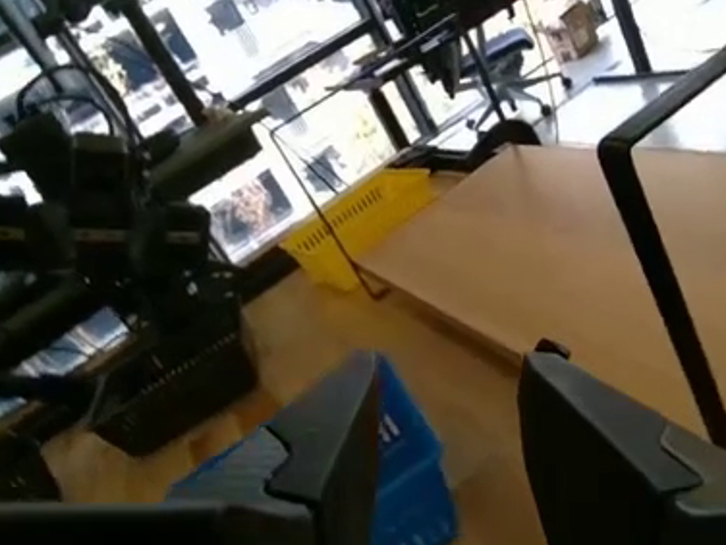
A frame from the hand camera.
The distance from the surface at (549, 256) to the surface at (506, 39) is 285.3 cm.
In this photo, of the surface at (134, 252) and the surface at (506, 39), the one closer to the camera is the surface at (134, 252).
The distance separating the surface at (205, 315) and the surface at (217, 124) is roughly 66.4 cm.
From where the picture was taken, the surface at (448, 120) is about 332.3 cm away.
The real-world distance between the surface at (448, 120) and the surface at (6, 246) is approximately 301.1 cm.
